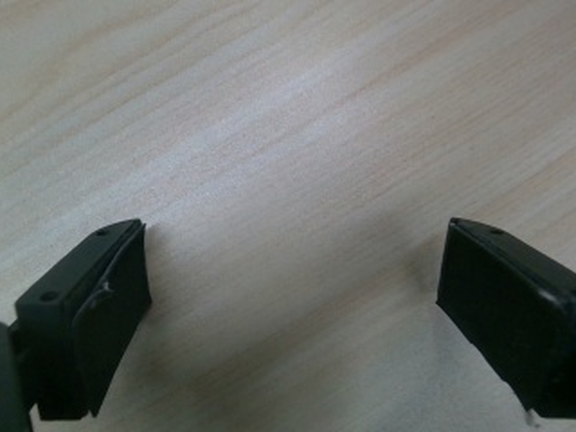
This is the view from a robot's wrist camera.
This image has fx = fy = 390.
Q1. Which is closest to the camera between the surface at (89, 260) and the surface at (0, 20)? Format: JSON
A1. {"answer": "surface at (89, 260)"}

Q2. 80 millimeters: is the surface at (162, 20) farther than that from the camera? Format: JSON
A2. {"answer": true}

Q3. The surface at (0, 20) and the surface at (152, 159): distance in mm? Format: JSON
A3. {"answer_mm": 58}

Q4. How far back is the surface at (422, 132) relative to the surface at (56, 391), as seen by the camera in mm? Format: JSON
A4. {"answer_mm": 55}

Q5. Under 50 millimeters from the camera, the surface at (152, 159)? Format: JSON
A5. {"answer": false}

Q6. Judge whether the surface at (357, 328) lies more than 220 millimeters away from the camera. Format: JSON
A6. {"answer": false}

Q7. Roughly how far is the surface at (56, 391) from the surface at (162, 20) in the actual scene in mm? Format: JSON
A7. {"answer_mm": 97}

Q8. Tell me the distance between the surface at (89, 260) and the surface at (357, 328). [mm] Format: JSON
A8. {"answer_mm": 70}

